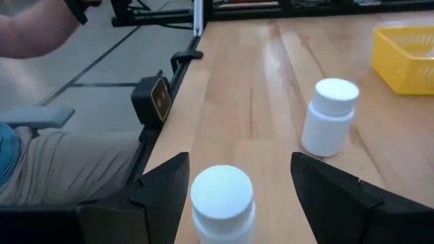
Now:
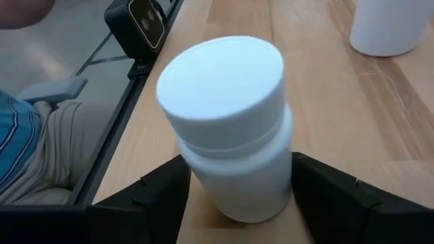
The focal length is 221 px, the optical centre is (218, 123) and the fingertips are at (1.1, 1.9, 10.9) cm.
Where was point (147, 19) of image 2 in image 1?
[160, 98]
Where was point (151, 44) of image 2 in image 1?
[161, 117]
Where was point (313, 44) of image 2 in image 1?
[278, 137]
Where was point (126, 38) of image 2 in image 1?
[143, 111]
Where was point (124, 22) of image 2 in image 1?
[146, 102]
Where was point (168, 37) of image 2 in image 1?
[172, 108]
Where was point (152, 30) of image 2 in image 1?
[162, 106]
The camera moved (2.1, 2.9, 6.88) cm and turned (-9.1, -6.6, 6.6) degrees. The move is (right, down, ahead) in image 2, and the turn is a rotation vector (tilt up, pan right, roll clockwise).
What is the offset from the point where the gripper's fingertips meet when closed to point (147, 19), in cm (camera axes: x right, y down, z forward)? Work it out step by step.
Same point in image 1: (160, 98)
Lens distortion: small
Corrected for the turn = (160, 98) rotated by (9.1, 6.6, -6.6) degrees = (181, 68)
Shift in y = 68 − 19 = 49 px
Pixels from centre = 68 − 123 = -55 px
Depth = (focal length × move down − pixels from centre × move ahead) / shift = (221 × 2.9 − (-55) × 6.88) / 49 = (640.9 − (-378.4)) / 49 = 1019.3 / 49 = 20.8 cm
Right of the camera = (x − centre x) × depth / focal length = (147 − 218) × 20.8 / 221 = -6.7 cm
Down from the camera = (y − centre y) × depth / focal length = (19 − 123) × 20.8 / 221 = -9.8 cm
Offset = (right, down, depth) − fingertips = (-6.7, -9.8, 20.8) − (1.1, 1.9, 10.9) = (-7.8, -11.7, 9.9) cm
Would the fingertips close on that exact spot? no
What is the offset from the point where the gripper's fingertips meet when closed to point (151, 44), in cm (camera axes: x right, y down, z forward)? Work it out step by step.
Same point in image 1: (161, 117)
Lens distortion: small
Corrected for the turn = (161, 117) rotated by (9.1, 6.6, -6.6) degrees = (185, 87)
Shift in y = 87 − 44 = 43 px
Pixels from centre = 87 − 123 = -36 px
Depth = (focal length × move down − pixels from centre × move ahead) / shift = (221 × 2.9 − (-36) × 6.88) / 43 = (640.9 − (-247.68)) / 43 = 888.58 / 43 = 20.7 cm
Right of the camera = (x − centre x) × depth / focal length = (151 − 218) × 20.7 / 221 = -6.3 cm
Down from the camera = (y − centre y) × depth / focal length = (44 − 123) × 20.7 / 221 = -7.4 cm
Offset = (right, down, depth) − fingertips = (-6.3, -7.4, 20.7) − (1.1, 1.9, 10.9) = (-7.4, -9.3, 9.8) cm
Would the fingertips close on that exact spot? no
